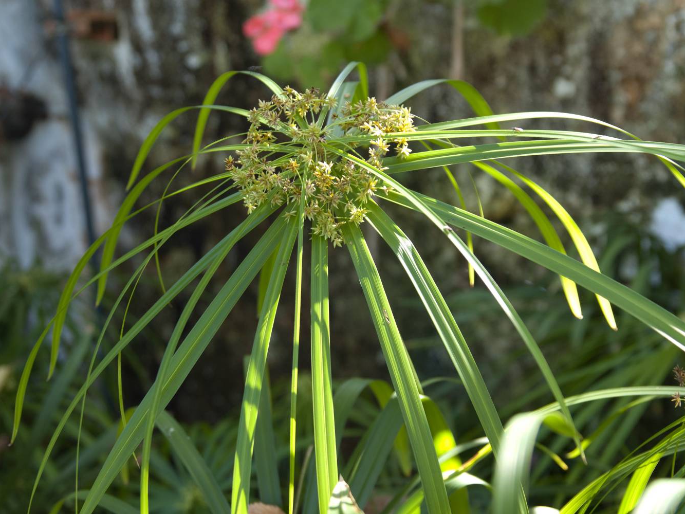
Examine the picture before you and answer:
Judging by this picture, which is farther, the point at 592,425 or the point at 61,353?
the point at 61,353

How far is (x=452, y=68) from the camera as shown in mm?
1501

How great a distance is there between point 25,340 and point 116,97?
2.12 feet

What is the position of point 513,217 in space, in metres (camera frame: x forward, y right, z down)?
(1.53, 0.43, -0.10)

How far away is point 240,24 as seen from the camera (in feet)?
5.04

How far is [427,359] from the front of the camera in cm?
154

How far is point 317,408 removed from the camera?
42 cm

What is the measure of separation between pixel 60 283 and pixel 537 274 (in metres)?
1.18

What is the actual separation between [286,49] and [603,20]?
742mm

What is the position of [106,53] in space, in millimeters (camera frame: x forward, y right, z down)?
(1570, -608, -523)

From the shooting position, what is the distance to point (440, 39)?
1501 mm

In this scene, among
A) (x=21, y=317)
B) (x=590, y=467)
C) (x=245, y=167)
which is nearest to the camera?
(x=245, y=167)

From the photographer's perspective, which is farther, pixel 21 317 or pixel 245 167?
pixel 21 317

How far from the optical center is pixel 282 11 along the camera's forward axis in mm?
1466

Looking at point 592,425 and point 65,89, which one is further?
point 65,89

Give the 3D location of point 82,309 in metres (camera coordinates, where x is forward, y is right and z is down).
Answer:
(1.51, -0.64, 0.13)

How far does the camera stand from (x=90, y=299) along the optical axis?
1501 millimetres

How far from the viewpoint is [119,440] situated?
44cm

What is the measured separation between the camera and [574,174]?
4.85 ft

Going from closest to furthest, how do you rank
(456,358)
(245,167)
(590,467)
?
(456,358), (245,167), (590,467)

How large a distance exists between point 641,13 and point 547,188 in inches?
17.1

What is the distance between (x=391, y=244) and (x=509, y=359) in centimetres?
97

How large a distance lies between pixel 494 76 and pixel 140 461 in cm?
117
